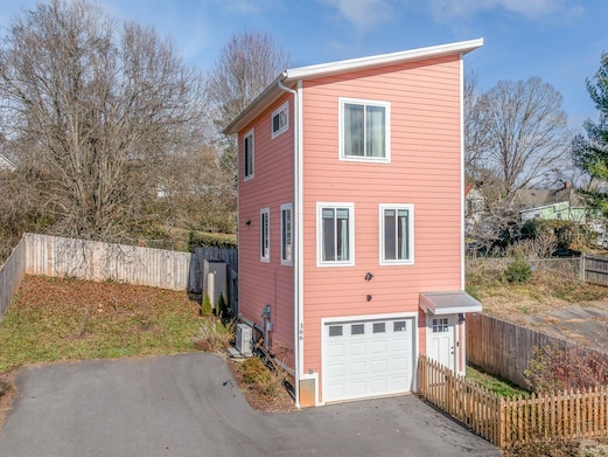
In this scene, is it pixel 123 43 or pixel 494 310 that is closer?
pixel 494 310

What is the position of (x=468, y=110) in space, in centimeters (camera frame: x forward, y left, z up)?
(3082, -1141, 817)

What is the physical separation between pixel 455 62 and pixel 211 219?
19853 mm

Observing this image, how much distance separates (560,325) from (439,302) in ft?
26.4

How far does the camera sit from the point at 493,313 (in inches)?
708

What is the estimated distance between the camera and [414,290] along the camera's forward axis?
12.1 meters

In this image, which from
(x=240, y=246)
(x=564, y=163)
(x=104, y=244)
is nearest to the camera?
(x=240, y=246)

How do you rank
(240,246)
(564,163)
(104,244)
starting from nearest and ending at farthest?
(240,246), (104,244), (564,163)

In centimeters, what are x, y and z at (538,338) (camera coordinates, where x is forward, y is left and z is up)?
(1148, -611, -286)

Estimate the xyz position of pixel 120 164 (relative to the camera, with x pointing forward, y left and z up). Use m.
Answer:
(21.17, 8.37, 2.94)

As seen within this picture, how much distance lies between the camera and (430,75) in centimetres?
1232

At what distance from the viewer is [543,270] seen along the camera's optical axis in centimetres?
2277

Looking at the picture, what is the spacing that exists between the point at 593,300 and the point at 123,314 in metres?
20.2

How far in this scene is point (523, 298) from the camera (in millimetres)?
20263

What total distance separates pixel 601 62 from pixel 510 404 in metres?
22.9

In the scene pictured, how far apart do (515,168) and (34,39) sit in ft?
110

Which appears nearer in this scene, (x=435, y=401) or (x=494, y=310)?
(x=435, y=401)

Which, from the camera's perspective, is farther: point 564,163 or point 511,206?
point 564,163

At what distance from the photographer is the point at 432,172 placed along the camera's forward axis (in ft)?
40.5

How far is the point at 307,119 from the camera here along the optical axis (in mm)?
11362

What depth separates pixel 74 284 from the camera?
19.3 metres

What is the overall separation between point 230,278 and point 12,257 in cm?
788

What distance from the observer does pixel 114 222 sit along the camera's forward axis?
2127 centimetres
